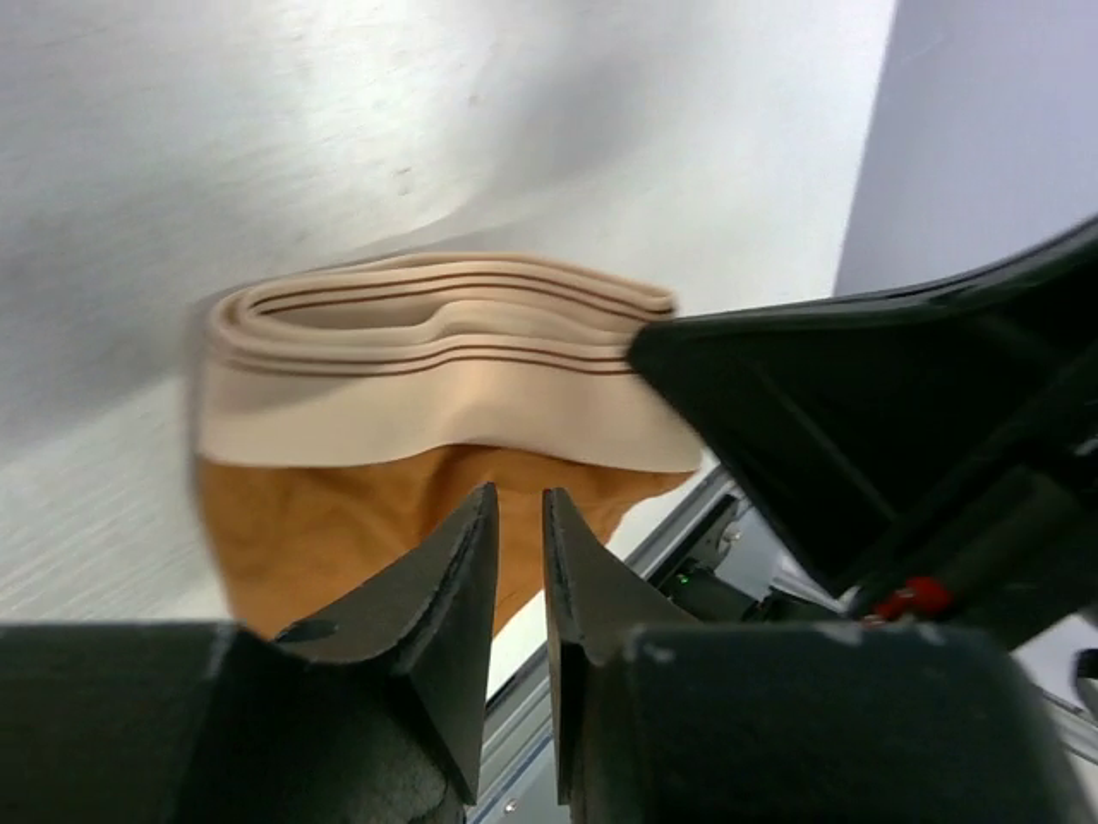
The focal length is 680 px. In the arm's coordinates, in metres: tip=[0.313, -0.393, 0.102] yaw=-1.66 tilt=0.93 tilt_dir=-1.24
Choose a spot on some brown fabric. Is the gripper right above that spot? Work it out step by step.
Brown fabric: at (299, 536)
Going straight down, the gripper lands at: (351, 404)
Gap right in the image: about -0.018 m
Gap up in the image: about -0.042 m
Image right, in the arm's axes = (cos(yaw), sin(yaw)) = (cos(-1.66), sin(-1.66)) = (-0.089, -0.996)
Image up, in the arm's axes = (-sin(yaw), cos(yaw)) = (0.996, -0.089)
Move = gap right * image right + gap up * image up = -0.018 * (-0.089, -0.996) + (-0.042) * (0.996, -0.089) = (-0.040, 0.022) m
Goal = tip + move = (0.313, -0.393) + (-0.040, 0.022) = (0.273, -0.371) m
Length of the move = sqrt((-0.040)^2 + 0.022^2) = 0.046 m
Lined up (within 0.02 m)? 0.046 >= 0.02, so no
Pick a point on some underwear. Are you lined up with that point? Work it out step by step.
Underwear: at (374, 390)
Going straight down, the gripper lands at: (351, 404)
Gap right in the image: about 0.007 m
Gap up in the image: about 0.003 m
Image right, in the arm's axes = (cos(yaw), sin(yaw)) = (cos(-1.66), sin(-1.66)) = (-0.089, -0.996)
Image up, in the arm's axes = (-sin(yaw), cos(yaw)) = (0.996, -0.089)
Move = gap right * image right + gap up * image up = 0.007 * (-0.089, -0.996) + 0.003 * (0.996, -0.089) = (0.002, -0.007) m
Goal = tip + move = (0.313, -0.393) + (0.002, -0.007) = (0.315, -0.400) m
Length of the move = sqrt(0.002^2 + (-0.007)^2) = 0.007 m
Lined up (within 0.02 m)? 0.007 < 0.02, so yes
